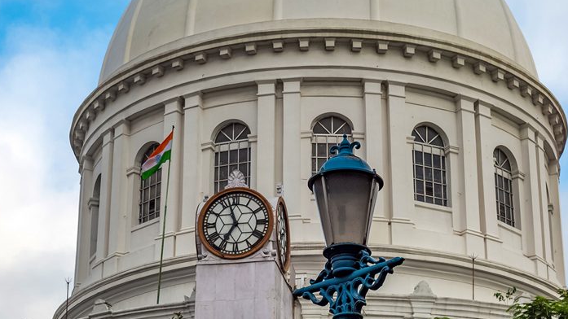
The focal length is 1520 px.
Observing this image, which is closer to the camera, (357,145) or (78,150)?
(357,145)

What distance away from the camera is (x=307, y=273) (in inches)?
1541

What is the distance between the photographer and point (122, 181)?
144 feet

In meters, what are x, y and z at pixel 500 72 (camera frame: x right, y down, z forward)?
(6.23, -2.52, 43.63)

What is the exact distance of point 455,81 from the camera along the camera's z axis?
42.8 meters

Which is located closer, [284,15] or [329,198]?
[329,198]

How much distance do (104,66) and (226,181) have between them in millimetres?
7795

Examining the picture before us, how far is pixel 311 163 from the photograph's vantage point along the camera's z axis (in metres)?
41.2

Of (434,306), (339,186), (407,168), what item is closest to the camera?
(339,186)

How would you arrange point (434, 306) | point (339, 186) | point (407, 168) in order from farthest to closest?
point (407, 168), point (434, 306), point (339, 186)

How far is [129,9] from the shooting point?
4733 cm

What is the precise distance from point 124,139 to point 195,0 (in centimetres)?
455

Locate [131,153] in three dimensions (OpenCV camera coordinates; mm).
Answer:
(-4413, -180, 44317)

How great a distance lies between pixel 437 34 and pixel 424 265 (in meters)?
6.94

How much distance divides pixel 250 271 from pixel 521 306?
6.14 meters

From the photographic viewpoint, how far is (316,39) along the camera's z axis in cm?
4178

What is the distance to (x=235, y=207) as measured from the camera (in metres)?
34.4

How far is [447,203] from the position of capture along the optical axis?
41.8m

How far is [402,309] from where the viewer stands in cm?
3439

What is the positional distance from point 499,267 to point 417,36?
6.79 meters

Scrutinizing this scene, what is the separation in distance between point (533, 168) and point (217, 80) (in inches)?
379

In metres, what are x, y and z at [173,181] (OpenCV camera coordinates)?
(-3.05, 0.59, 42.08)

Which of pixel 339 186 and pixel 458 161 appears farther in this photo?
pixel 458 161
